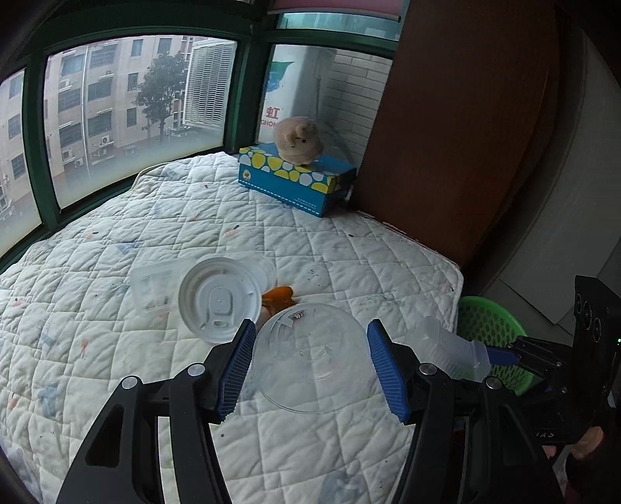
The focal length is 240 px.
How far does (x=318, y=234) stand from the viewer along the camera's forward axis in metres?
0.43

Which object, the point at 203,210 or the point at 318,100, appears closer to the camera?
the point at 203,210

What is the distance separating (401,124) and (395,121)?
14 mm

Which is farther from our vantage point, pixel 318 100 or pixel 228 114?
pixel 318 100

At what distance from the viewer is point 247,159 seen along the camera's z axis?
1.521 feet

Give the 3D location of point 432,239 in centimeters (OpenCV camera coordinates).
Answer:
(26.4, -5.3, 46.7)

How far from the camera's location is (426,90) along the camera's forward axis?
31.5cm

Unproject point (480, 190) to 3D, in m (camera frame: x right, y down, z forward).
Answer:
(0.328, -0.141, 0.358)

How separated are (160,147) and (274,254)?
48.7cm

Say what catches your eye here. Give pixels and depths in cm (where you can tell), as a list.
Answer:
- clear plastic cup [311, 357]
- white lid [219, 299]: 25.8 cm
- orange peel [278, 295]: 27.9 cm
- brown cabinet [466, 116]: 30.2 cm
- plush toy [299, 140]: 36.7 cm
- blue tissue box [295, 178]: 43.5 cm

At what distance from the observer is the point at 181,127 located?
527 mm

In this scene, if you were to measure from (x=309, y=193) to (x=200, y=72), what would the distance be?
0.51 metres

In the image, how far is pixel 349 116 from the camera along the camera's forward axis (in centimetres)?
102.4

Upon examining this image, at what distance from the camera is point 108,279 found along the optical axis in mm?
256

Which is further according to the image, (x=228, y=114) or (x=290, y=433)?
(x=228, y=114)

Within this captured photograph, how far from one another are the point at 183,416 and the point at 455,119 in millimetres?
508

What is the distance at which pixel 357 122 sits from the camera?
1028 mm

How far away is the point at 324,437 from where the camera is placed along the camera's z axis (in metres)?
0.18
